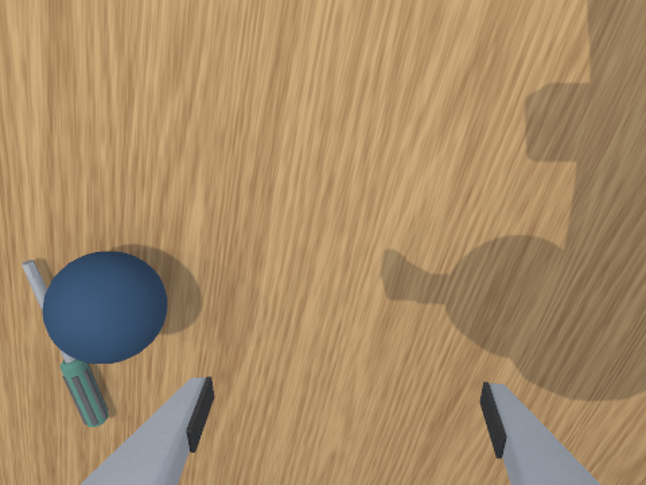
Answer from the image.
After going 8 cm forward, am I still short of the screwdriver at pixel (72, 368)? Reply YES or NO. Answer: YES
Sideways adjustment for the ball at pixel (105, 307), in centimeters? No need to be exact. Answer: 14 cm to the left
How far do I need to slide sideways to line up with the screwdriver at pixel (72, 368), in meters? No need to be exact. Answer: 0.20 m to the left
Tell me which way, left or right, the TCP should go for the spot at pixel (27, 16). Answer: left
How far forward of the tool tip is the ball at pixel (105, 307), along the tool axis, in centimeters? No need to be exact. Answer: approximately 12 cm
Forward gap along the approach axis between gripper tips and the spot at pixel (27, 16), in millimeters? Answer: approximately 182 mm
